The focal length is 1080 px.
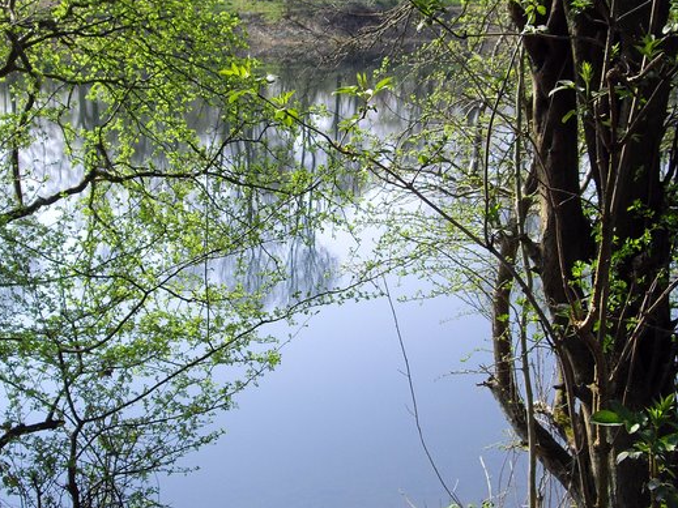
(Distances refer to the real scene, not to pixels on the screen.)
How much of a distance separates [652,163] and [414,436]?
5.78m

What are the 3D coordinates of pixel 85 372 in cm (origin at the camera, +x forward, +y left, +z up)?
(613, 144, -67)

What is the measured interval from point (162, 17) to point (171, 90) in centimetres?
48

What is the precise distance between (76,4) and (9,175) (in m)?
1.21

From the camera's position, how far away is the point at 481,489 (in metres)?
8.34

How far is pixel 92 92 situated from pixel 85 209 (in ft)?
4.18

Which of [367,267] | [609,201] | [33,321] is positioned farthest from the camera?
[367,267]

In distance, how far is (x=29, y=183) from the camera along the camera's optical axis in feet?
27.0

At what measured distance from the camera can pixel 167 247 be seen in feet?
22.1

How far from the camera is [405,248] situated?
26.8 ft

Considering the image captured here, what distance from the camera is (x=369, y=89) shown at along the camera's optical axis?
3.02 metres

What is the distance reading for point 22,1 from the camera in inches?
289

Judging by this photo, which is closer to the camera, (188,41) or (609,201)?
(609,201)

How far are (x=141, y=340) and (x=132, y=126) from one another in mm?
2013

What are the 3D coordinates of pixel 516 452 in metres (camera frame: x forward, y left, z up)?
(8.19, -1.34, -1.50)

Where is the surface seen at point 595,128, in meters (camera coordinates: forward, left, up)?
(3.12, -0.74, 0.36)

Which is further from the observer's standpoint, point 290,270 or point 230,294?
point 290,270

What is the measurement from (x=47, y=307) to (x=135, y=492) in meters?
1.17

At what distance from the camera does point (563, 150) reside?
4.58 m

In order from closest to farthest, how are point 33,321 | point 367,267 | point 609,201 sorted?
point 609,201 → point 33,321 → point 367,267

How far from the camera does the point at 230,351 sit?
255 inches

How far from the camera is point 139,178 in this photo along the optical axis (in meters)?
7.05

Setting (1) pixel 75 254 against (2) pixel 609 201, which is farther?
(1) pixel 75 254
